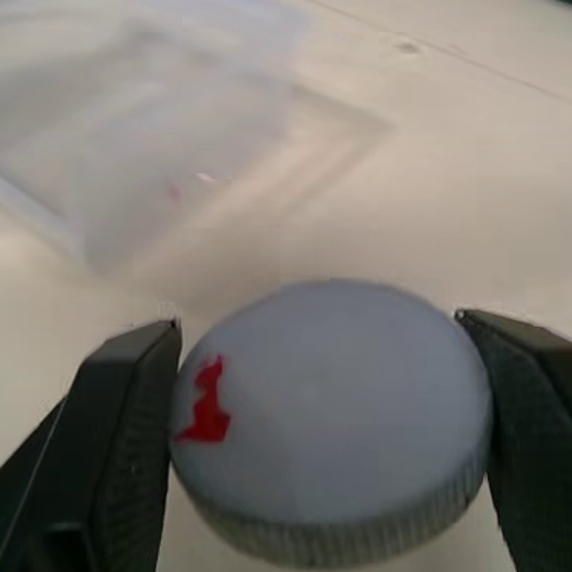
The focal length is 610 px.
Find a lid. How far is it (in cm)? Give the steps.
Location: (332, 417)
Opposite edges: (170, 424), (491, 424)
Apparent size = 491 - 170 = 321 px
True size ≈ 4.3 cm
Distance = focal length × true size / apparent size = 610 × 4.3 / 321 = 8.2 cm
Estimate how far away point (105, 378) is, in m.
0.073
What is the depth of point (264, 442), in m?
0.078
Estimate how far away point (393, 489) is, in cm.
7.2
